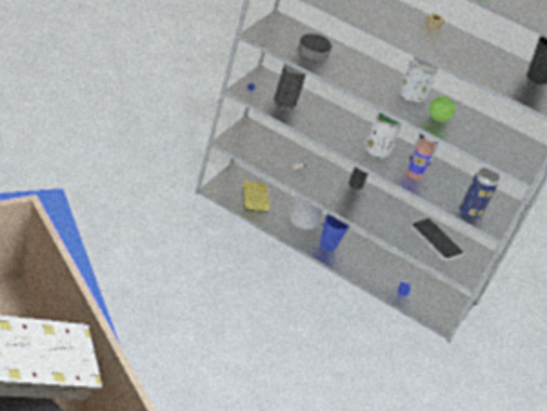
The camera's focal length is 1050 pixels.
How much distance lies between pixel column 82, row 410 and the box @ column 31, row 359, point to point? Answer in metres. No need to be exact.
0.2 m
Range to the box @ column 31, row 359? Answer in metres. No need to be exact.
1.3 m
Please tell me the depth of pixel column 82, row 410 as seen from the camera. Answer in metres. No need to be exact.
1.5 m
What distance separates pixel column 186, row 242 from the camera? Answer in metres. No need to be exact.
3.0 m
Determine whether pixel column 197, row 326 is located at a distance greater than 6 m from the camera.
No
